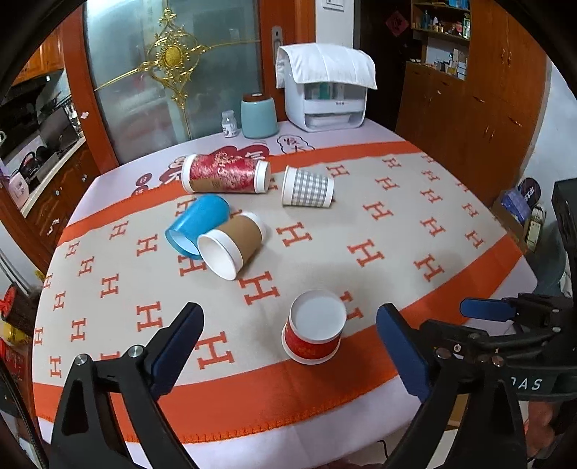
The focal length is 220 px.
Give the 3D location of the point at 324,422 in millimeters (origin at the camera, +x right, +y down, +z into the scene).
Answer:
(40, 194, 182)

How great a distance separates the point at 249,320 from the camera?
267mm

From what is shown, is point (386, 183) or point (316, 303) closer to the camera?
point (316, 303)

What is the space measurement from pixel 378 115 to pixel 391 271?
2.811 meters

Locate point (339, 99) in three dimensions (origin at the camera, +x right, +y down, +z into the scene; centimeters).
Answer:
(16.2, -45.6, 57.3)

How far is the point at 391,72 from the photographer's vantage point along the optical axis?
5.285 ft

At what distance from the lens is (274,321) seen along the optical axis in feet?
0.871

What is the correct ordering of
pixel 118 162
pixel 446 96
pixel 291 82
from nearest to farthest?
1. pixel 291 82
2. pixel 118 162
3. pixel 446 96

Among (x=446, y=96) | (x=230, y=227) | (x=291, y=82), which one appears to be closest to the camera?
(x=230, y=227)

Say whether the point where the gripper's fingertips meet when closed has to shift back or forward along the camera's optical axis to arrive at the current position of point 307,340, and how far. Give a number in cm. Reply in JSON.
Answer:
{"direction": "forward", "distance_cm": 5.2}

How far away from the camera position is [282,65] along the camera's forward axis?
545 mm

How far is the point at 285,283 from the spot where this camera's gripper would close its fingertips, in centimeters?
17.1

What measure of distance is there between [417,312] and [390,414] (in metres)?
0.143

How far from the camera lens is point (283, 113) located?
0.702 metres

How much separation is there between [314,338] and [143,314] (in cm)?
25.0

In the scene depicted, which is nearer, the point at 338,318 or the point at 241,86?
the point at 338,318

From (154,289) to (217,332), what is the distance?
129 mm

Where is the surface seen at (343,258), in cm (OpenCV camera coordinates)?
(8.3, 2.1, 32.4)

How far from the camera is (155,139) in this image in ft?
2.106

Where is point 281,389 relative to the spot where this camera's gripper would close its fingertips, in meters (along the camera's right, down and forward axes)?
(-0.006, 0.127, 0.079)

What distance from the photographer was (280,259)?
327 millimetres

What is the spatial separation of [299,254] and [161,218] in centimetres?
29.1

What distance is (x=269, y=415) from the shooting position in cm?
18.9

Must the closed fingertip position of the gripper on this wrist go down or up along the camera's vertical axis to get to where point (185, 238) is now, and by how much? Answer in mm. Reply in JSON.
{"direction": "up", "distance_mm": 44}

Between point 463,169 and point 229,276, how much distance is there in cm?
200.3

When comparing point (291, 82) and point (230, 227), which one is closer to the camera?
point (230, 227)

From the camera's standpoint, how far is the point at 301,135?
624 millimetres
